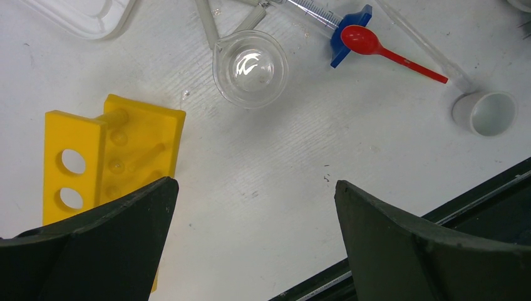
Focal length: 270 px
Find: distance between gripper tips and the small white cup at (485,110).
a: 685 mm
b: 265 mm
c: 426 mm
-> b
